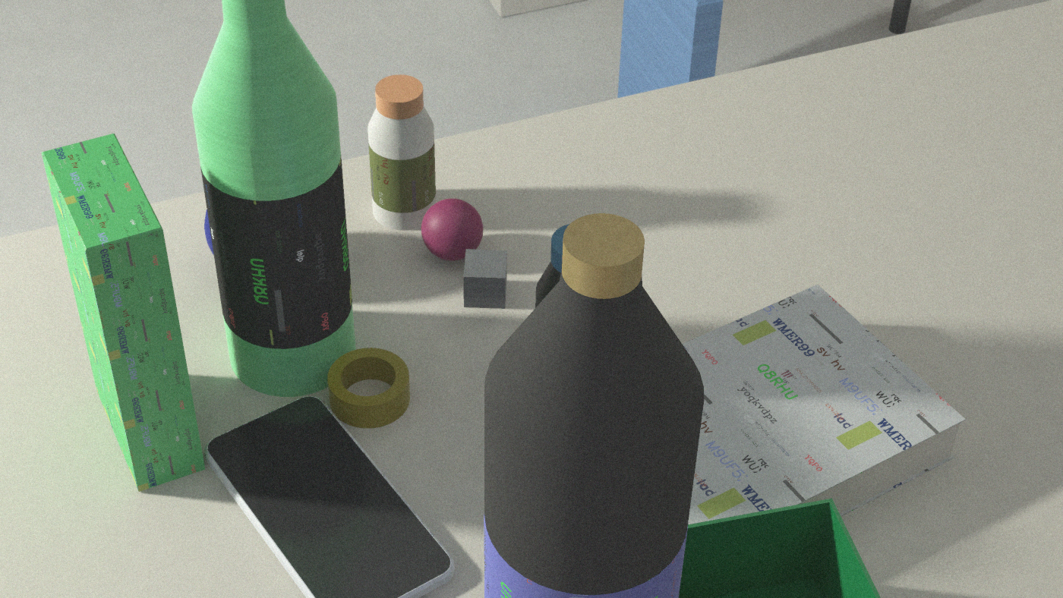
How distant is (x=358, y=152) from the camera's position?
2537 mm

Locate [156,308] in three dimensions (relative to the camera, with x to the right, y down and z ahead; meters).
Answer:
(-0.191, 0.005, 0.835)

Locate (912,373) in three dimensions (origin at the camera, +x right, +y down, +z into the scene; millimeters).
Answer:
(220, 43, 947)

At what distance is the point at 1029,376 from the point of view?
3.262 ft

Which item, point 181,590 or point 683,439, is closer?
point 683,439

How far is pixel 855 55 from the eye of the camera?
4.069ft

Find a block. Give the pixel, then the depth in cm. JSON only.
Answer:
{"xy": [485, 278], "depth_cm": 101.2}

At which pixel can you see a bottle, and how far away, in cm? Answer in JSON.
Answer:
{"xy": [591, 433], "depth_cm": 62.1}

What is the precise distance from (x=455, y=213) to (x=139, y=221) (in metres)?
0.27

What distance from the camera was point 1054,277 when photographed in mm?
1060

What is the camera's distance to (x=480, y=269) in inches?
40.02

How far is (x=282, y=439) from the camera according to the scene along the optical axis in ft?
3.07

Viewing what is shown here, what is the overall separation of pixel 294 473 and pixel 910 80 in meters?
0.57

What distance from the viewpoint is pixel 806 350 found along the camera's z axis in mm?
960

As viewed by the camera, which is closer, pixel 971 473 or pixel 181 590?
pixel 181 590

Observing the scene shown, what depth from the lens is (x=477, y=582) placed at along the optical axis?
87.3 cm

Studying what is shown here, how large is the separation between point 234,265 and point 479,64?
6.066 ft

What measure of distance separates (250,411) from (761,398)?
296 mm

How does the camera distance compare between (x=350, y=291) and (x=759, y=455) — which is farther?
(x=350, y=291)
